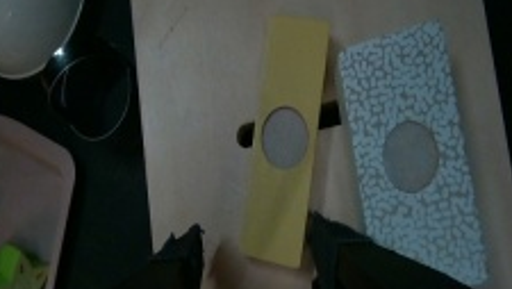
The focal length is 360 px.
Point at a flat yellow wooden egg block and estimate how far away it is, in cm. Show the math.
Position in the image: (283, 142)
Edge pixels: (256, 137), (314, 144)
Size in the image = √((314 − 256)² + (144 − 137)²) = 58 px
True size ≈ 2.4 cm
Distance = focal length × true size ÷ size in the image = 360 × 2.4 ÷ 58 = 14.9 cm
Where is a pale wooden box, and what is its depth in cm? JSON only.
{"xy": [194, 135], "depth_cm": 16.2}
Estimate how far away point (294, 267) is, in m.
0.140
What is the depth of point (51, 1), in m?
0.276
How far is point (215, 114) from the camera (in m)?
0.161
